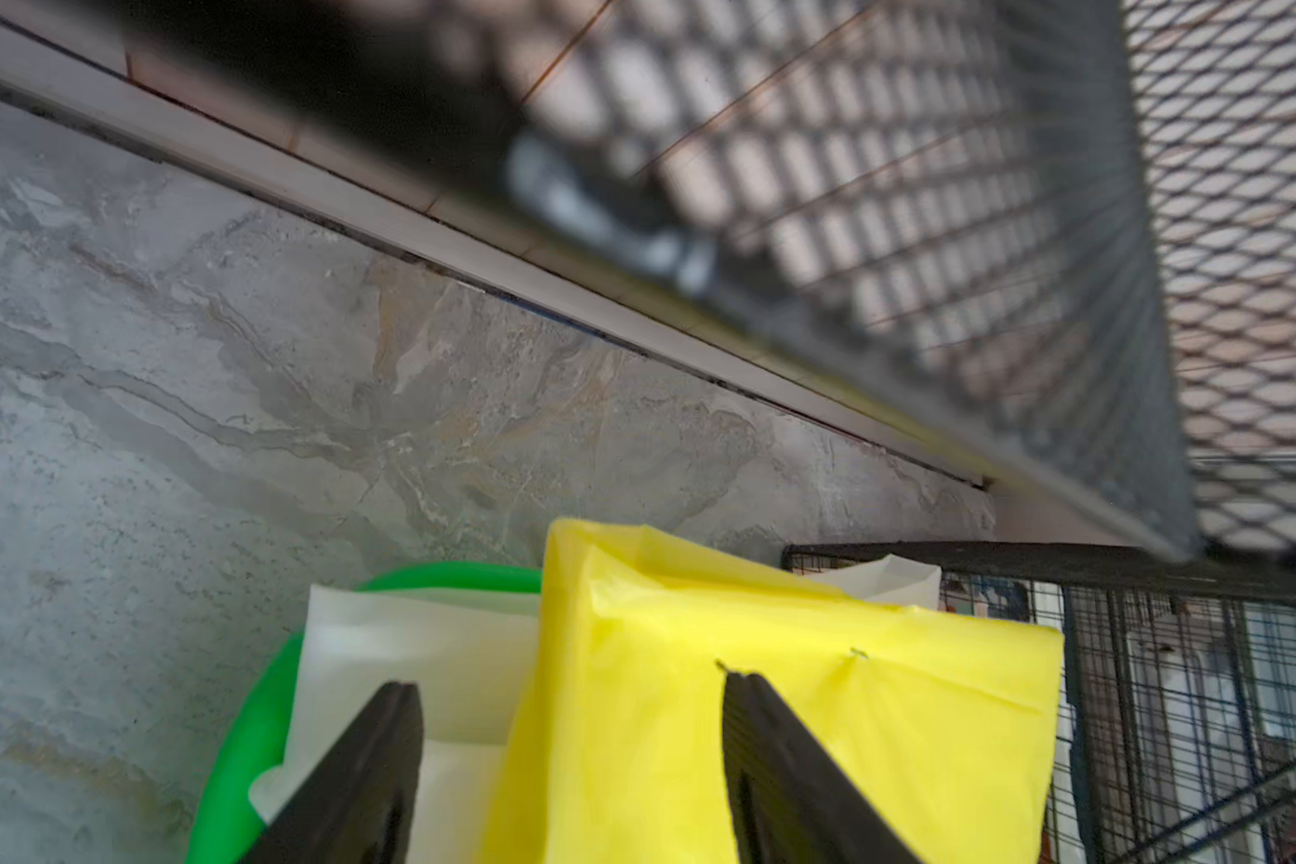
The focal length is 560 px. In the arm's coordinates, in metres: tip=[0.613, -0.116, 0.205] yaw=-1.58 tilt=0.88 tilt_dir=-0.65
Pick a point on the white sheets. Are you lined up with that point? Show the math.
White sheets: pixel (411, 644)
Where the gripper would land if lowered straight down: (424, 617)
Error right in the image ≈ -0.004 m
Error up in the image ≈ -0.006 m
Image right, in the arm's axes = (cos(yaw), sin(yaw)) = (cos(-1.58), sin(-1.58)) = (-0.009, -1.000)
Image up, in the arm's axes = (-sin(yaw), cos(yaw)) = (1.000, -0.009)
Move = error right × image right + error up × image up = -0.004 × (-0.009, -1.000) + (-0.006) × (1.000, -0.009) = (-0.006, 0.004) m
New position = tip + move = (0.613, -0.116) + (-0.006, 0.004) = (0.607, -0.112) m
Distance to move = √((-0.006)² + 0.004²) = 0.007 m
Lined up (within 0.02 m)? 0.007 < 0.02, so yes
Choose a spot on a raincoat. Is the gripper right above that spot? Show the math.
Raincoat: pixel (901, 750)
Where the gripper would land if lowered straight down: (424, 617)
Error right in the image ≈ 0.164 m
Error up in the image ≈ -0.054 m
Image right, in the arm's axes = (cos(yaw), sin(yaw)) = (cos(-1.58), sin(-1.58)) = (-0.009, -1.000)
Image up, in the arm's axes = (-sin(yaw), cos(yaw)) = (1.000, -0.009)
Move = error right × image right + error up × image up = 0.164 × (-0.009, -1.000) + (-0.054) × (1.000, -0.009) = (-0.055, -0.164) m
New position = tip + move = (0.613, -0.116) + (-0.055, -0.164) = (0.558, -0.280) m
Distance to move = √((-0.055)² + (-0.164)²) = 0.173 m
Lined up (within 0.02 m)? 0.173 ≥ 0.02, so no
